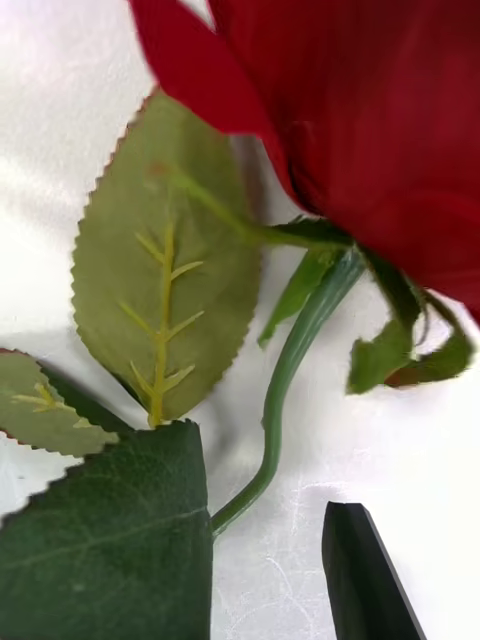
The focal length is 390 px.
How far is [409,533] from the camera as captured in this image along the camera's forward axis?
0.12m

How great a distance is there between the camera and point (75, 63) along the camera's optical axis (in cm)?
7.8

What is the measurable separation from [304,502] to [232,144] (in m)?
0.10

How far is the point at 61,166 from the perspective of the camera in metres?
0.08

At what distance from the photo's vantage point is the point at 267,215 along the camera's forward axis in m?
0.09

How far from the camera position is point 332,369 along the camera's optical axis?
0.344 feet

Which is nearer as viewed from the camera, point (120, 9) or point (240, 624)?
point (120, 9)

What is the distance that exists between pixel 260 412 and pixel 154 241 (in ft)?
0.17

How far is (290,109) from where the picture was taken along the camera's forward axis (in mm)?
92

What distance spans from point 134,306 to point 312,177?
5.3 centimetres

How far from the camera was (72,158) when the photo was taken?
82mm

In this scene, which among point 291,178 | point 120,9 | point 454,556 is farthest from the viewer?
point 454,556

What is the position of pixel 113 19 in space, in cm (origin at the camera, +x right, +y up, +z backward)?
(-2.4, 6.0, -7.7)

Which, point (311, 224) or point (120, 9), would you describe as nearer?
point (120, 9)

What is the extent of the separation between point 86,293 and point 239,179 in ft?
0.14

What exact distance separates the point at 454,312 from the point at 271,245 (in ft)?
0.19

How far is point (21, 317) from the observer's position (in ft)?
0.29

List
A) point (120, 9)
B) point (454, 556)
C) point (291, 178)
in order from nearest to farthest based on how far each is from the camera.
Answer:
point (120, 9) < point (291, 178) < point (454, 556)

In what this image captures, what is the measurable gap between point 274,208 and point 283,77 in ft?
0.10

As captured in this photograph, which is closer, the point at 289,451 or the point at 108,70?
the point at 108,70

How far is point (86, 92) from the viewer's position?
0.260 ft

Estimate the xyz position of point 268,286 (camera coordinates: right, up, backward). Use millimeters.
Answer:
(8, 9, -96)

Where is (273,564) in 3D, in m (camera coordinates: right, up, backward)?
(0.012, -0.073, -0.117)
